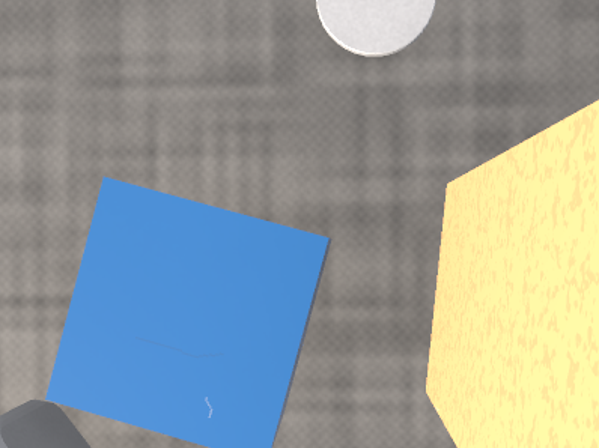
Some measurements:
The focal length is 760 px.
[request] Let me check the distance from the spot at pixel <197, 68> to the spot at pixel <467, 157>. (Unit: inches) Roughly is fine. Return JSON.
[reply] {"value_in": 2}
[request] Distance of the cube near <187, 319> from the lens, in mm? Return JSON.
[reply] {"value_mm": 105}
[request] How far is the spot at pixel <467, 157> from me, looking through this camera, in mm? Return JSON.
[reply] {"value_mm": 135}
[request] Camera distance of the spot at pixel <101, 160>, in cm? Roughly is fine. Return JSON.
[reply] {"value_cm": 14}
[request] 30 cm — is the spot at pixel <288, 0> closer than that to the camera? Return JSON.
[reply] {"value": true}
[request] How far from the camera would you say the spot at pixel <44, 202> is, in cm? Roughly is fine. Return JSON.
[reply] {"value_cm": 14}
